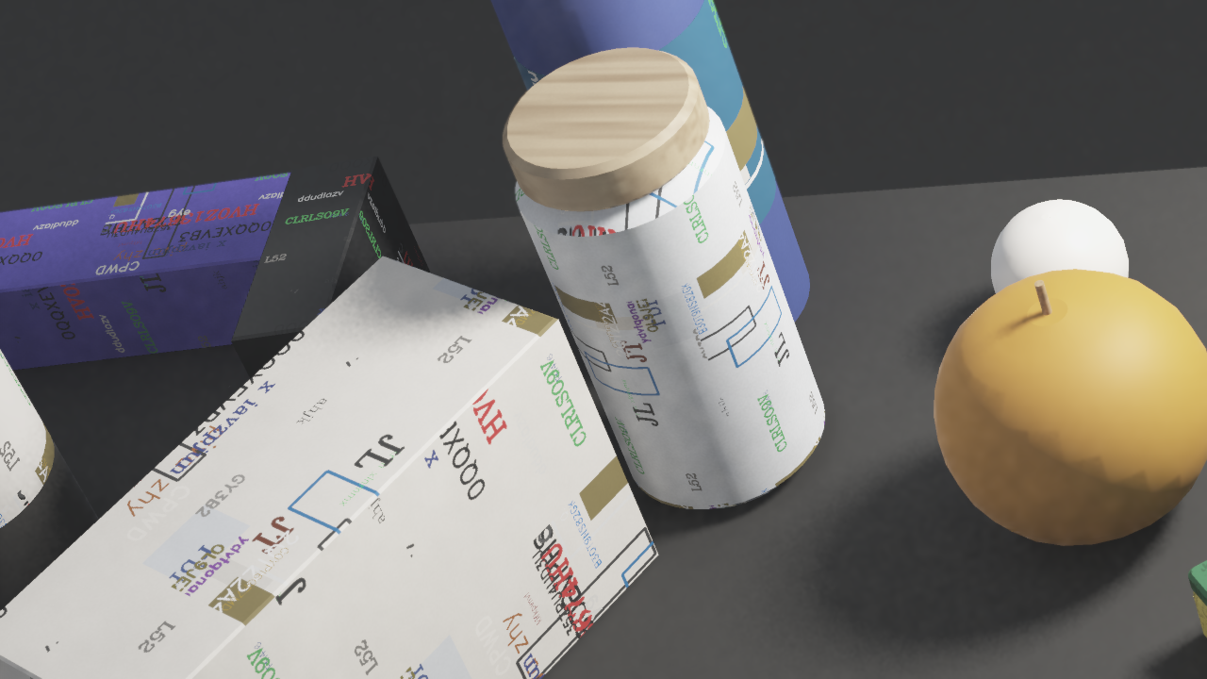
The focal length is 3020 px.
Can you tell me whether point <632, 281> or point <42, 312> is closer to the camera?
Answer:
Point <632, 281>.
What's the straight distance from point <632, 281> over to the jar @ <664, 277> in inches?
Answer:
0.3 inches.
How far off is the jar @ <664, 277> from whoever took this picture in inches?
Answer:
32.1 inches.
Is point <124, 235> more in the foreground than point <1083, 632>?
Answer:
Nope.
